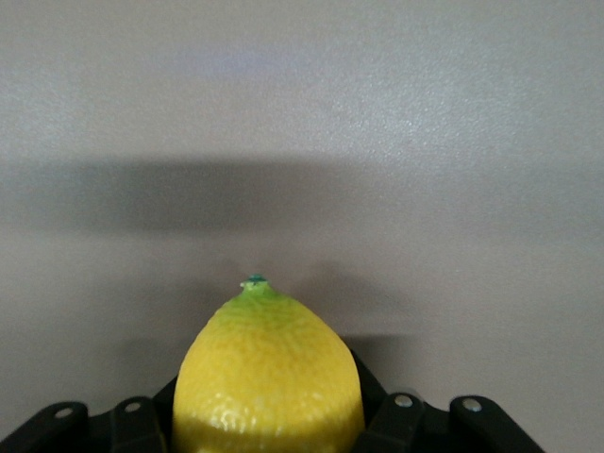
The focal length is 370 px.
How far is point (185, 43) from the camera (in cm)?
13.4
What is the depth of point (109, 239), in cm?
14.9
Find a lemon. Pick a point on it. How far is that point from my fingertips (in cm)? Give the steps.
Where the fingertips would meet: pixel (280, 361), depth ≈ 16.4 cm
Lemon: pixel (267, 384), depth ≈ 9.5 cm
Forward = object depth - fingertip depth = 9.5 - 16.4 = -6.9 cm
Right of the fingertips ≈ 0.1 cm
Down from the fingertips ≈ -1.9 cm
Distance = √(forward² + right² + down²) = √((-6.9)² + 0.1² + (-1.9)²) = 7.2 cm
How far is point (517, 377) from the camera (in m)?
0.157
